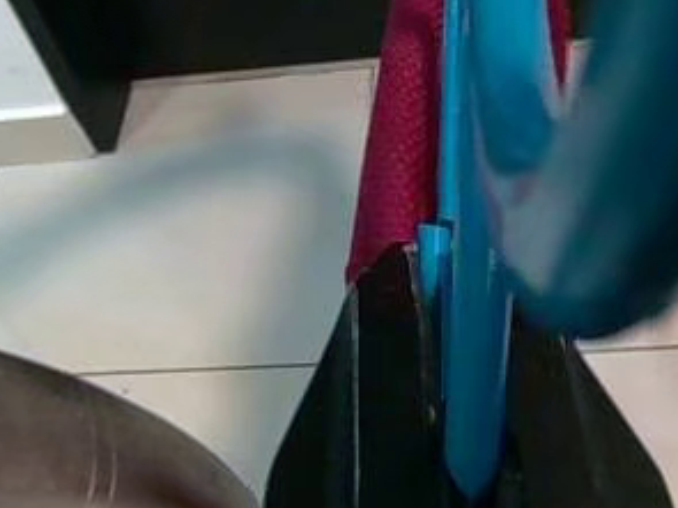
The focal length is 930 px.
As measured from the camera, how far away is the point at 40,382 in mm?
407

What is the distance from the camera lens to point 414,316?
0.267 feet

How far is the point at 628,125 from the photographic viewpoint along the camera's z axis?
0.06 m

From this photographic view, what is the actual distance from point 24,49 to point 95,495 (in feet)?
2.77

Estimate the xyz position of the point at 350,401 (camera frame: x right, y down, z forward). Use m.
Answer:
(0.001, 0.011, 0.074)

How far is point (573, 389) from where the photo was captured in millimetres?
79

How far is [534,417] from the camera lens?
75 mm

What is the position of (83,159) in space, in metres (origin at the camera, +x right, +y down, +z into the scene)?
(-0.344, -0.129, 1.263)

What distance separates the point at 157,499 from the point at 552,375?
1.317 ft

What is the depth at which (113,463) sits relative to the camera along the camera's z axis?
428 millimetres

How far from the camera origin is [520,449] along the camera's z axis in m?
0.07

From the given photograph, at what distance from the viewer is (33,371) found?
412mm

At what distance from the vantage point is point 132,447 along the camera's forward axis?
442 mm

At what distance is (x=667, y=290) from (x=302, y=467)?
0.03m

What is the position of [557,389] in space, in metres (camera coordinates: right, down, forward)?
(0.018, 0.011, 0.078)
